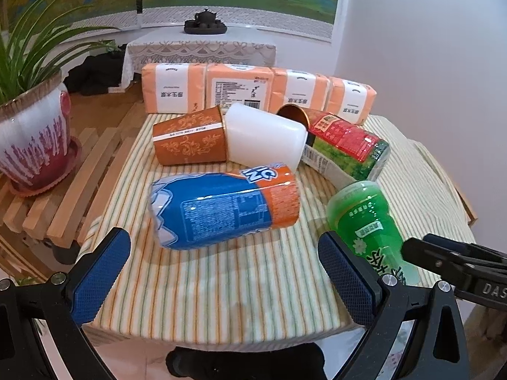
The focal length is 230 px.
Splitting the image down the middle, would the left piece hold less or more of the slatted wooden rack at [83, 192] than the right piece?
More.
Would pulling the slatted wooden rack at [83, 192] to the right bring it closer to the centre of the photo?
Yes.
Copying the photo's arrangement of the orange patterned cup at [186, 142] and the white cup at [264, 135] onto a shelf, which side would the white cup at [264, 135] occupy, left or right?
Right.
